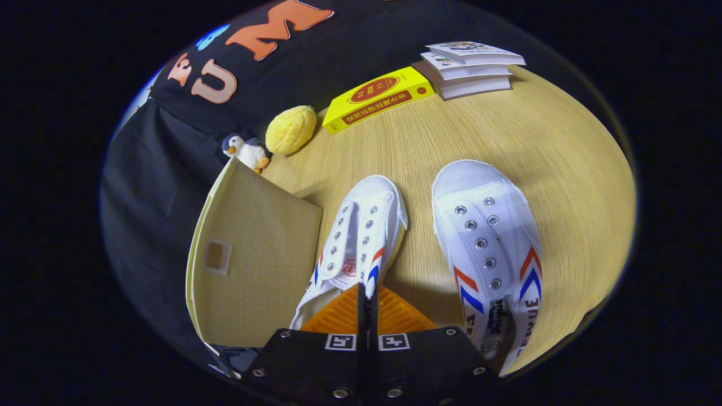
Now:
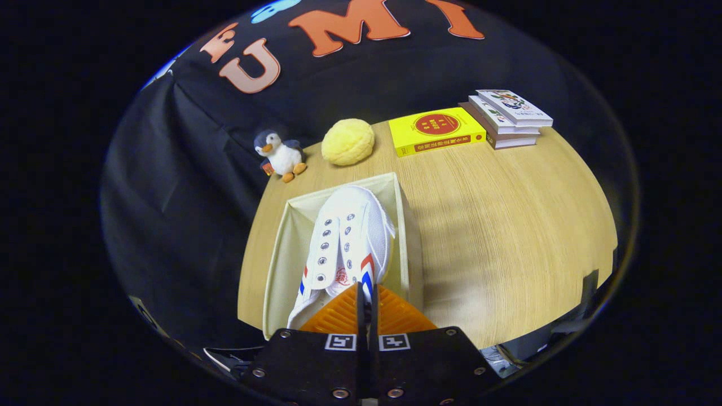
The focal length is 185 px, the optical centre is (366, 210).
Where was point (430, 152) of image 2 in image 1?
[362, 121]
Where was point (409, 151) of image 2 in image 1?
[340, 125]
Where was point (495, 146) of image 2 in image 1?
[445, 97]
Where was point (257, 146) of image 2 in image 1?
[224, 150]
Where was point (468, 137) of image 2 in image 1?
[406, 94]
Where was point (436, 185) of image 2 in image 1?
[355, 159]
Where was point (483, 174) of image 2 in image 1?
[417, 133]
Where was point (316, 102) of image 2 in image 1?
[277, 98]
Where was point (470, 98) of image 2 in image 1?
[422, 55]
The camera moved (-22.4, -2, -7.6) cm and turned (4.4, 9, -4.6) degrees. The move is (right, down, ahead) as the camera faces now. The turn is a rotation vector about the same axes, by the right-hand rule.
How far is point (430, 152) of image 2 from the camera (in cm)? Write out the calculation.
Match in image 1: (362, 121)
Lens distortion: too large to triangulate
Estimated depth ~ 46.4 cm
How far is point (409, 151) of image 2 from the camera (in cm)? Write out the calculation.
Match in image 1: (340, 125)
Lens distortion: too large to triangulate
Estimated depth ~ 47.4 cm
